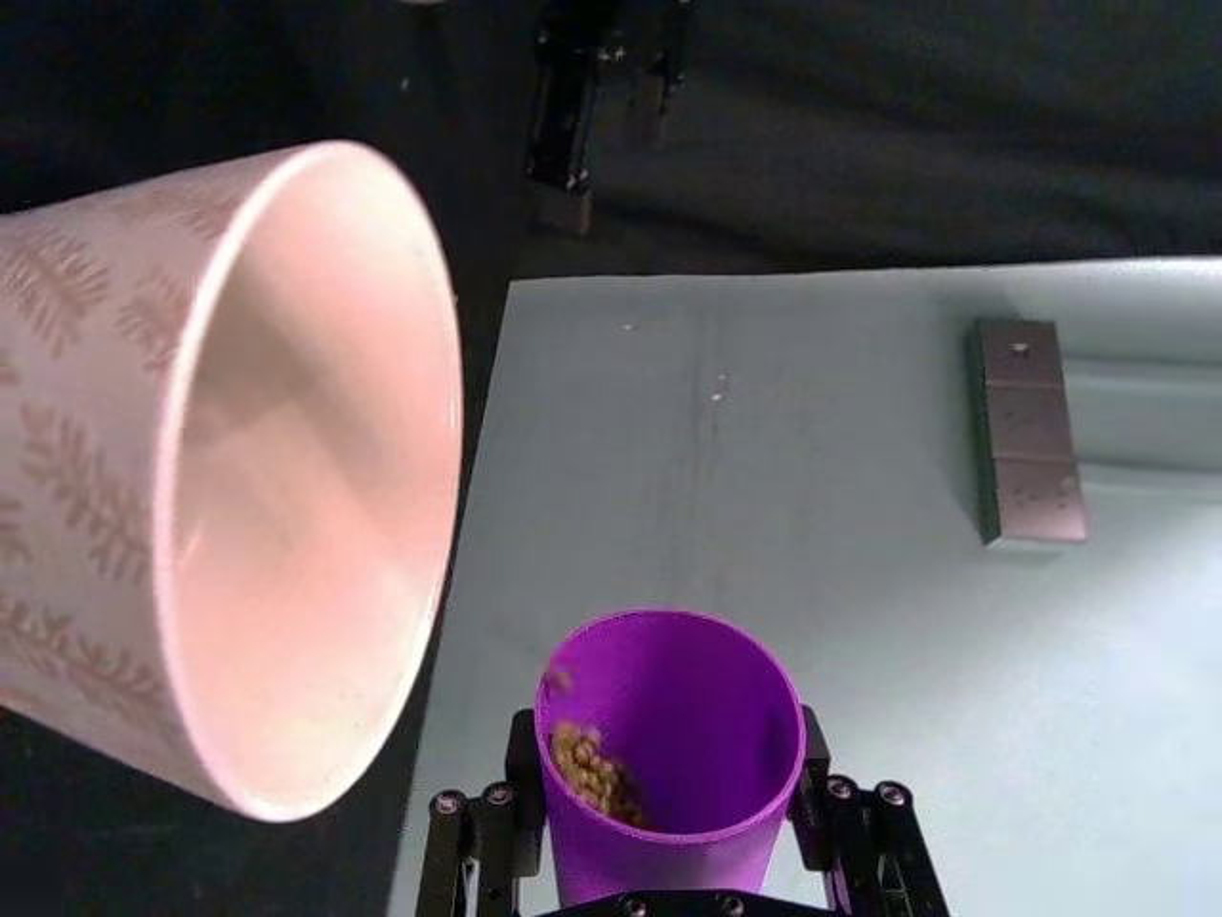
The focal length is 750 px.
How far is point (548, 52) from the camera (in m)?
0.25
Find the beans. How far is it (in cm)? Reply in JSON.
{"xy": [598, 772], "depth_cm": 16.2}
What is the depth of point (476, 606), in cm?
78.4
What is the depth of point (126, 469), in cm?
9.0
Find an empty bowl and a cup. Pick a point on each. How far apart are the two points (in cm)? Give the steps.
Empty bowl: at (115, 572), depth ≈ 9.2 cm
Cup: at (671, 755), depth ≈ 16.5 cm
Difference in the image plane ≈ 9.0 cm
Depth difference = 16.5 − 9.2 = 7.3 cm
Straight-line distance = √(difference in the image plane² + depth difference²) = √(9.0² + 7.3²) = 11.6 cm
